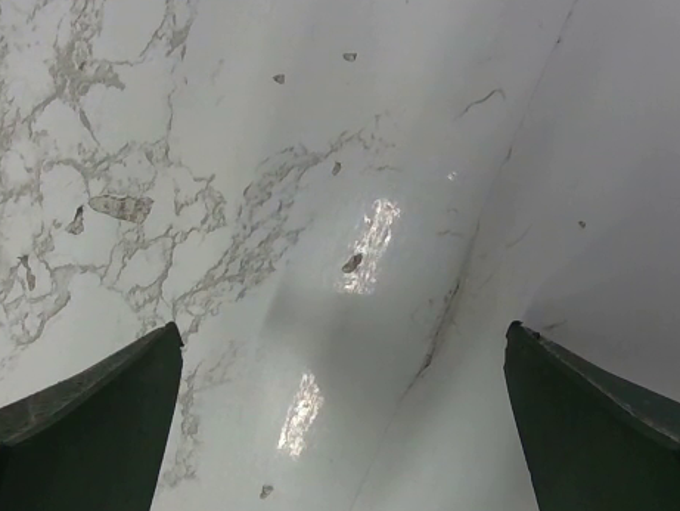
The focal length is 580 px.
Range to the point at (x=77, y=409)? 3.7 in
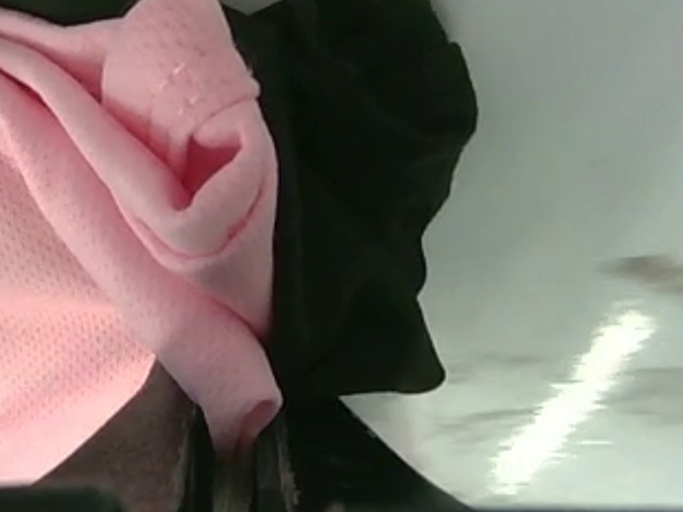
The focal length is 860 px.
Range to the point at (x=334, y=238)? 4.6 in
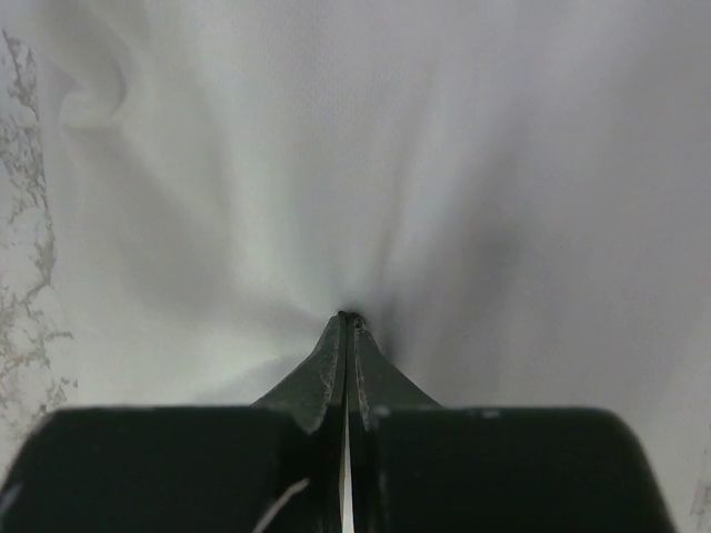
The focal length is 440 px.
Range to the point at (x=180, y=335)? 6.5 in
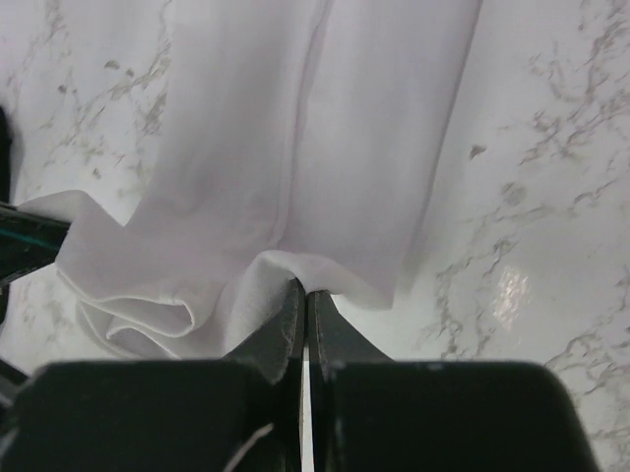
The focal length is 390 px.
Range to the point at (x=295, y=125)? 10.4 in
